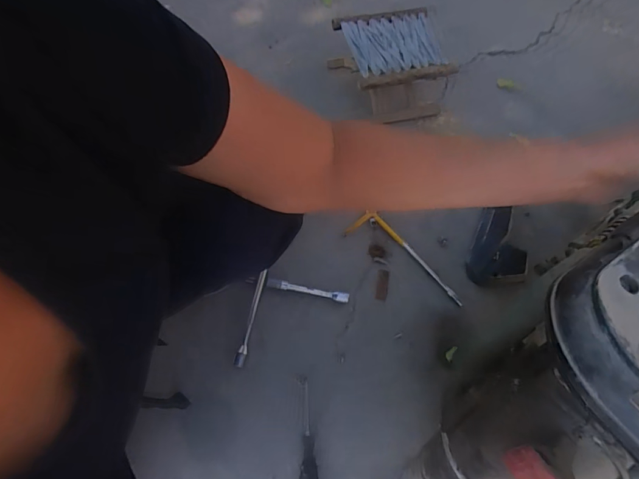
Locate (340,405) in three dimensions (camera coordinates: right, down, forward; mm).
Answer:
(39, 304, 701)

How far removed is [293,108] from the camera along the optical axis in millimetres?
331

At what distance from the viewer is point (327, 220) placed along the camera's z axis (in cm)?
80.1

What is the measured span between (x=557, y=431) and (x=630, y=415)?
0.178 metres

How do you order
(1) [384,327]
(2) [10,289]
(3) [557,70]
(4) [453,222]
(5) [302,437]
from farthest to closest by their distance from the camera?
(3) [557,70]
(4) [453,222]
(1) [384,327]
(5) [302,437]
(2) [10,289]

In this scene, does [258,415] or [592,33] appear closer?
[258,415]

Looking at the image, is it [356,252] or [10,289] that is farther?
[356,252]

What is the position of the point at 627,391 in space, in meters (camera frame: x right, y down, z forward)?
(0.162, 0.080, 0.195)

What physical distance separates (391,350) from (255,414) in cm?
27.4

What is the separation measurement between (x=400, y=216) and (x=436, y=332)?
277mm

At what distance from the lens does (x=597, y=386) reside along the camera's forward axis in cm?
20.3

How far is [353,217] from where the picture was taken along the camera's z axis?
31.66 inches

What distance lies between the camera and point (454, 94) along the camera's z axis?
1.043 m

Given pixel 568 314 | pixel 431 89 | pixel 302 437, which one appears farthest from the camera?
pixel 431 89

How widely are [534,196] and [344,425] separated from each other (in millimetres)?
539

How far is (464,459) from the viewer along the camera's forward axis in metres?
0.386

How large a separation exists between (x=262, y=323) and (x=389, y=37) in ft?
2.239

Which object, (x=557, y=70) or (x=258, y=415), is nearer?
(x=258, y=415)

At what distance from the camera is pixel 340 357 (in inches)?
28.97

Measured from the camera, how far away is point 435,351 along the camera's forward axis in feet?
2.423

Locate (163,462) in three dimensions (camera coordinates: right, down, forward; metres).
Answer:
(-0.250, 0.359, 0.631)

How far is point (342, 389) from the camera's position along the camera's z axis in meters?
0.713

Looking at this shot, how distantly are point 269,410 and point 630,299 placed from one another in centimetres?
60.1
